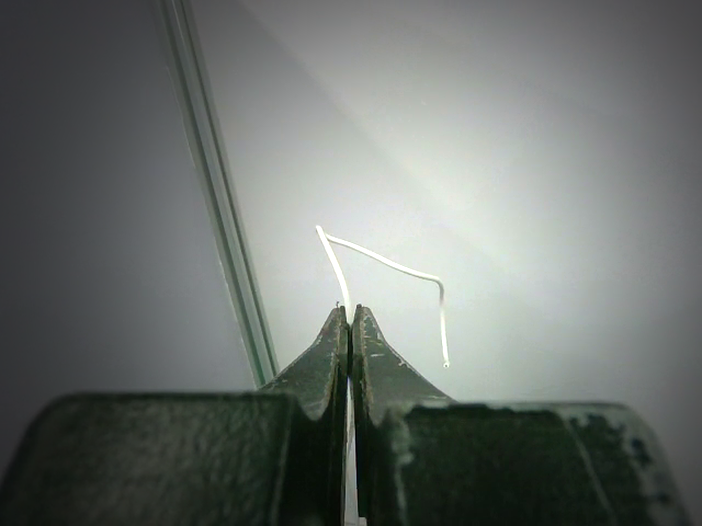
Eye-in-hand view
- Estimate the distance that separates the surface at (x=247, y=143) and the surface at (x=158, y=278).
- 19.4 cm
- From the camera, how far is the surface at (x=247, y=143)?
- 53.0 cm
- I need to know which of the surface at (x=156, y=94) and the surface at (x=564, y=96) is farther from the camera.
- the surface at (x=156, y=94)
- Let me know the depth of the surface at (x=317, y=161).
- 51.3 cm
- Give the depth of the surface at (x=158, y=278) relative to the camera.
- 48.3 cm
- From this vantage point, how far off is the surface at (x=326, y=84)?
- 47.4 cm
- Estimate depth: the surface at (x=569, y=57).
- 39.9 cm
